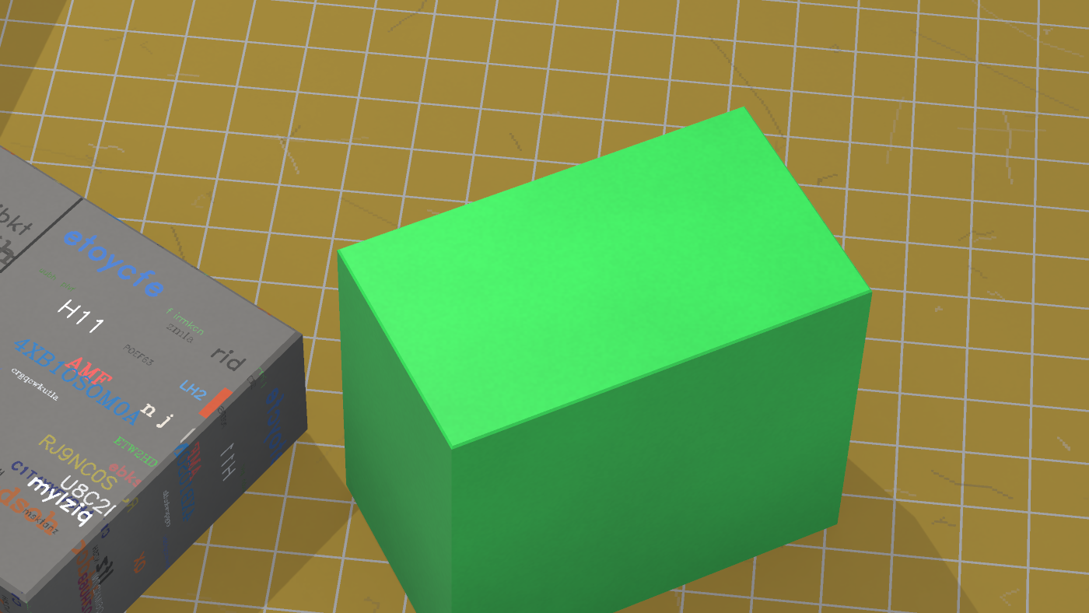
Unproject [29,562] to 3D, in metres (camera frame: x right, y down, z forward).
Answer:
(-0.078, 0.039, 0.529)

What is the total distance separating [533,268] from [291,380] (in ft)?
0.195

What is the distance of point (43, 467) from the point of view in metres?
0.540

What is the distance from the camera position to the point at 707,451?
0.535m

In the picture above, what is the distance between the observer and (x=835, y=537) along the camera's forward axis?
568 mm

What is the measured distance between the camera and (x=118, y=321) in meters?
0.559

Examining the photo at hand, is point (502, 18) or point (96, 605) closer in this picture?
point (96, 605)

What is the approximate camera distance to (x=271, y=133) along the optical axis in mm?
620

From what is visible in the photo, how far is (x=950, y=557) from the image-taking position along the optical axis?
0.566 metres

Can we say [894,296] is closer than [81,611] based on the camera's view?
No

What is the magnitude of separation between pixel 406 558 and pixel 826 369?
0.074 metres

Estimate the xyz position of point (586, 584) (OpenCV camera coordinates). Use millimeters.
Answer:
(7, 44, 548)

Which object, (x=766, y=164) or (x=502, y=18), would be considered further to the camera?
(x=502, y=18)

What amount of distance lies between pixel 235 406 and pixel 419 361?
5.1 centimetres

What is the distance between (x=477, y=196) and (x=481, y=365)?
104 mm

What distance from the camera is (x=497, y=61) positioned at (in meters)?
0.632

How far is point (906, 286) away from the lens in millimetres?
602
